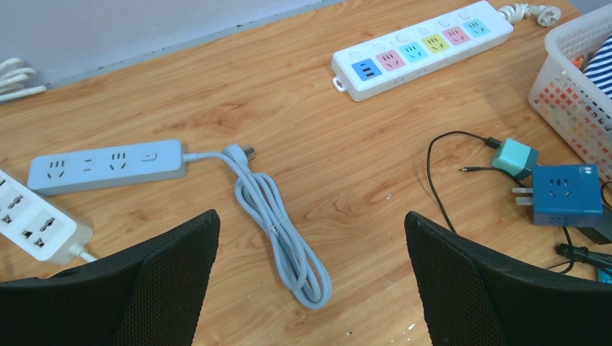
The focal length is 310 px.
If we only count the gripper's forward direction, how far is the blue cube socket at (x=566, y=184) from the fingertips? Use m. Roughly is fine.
about 0.14m
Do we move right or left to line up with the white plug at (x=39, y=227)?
left
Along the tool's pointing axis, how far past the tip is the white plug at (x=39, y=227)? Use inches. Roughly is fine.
about 3in
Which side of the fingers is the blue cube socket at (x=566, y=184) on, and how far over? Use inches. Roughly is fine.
right by 11in
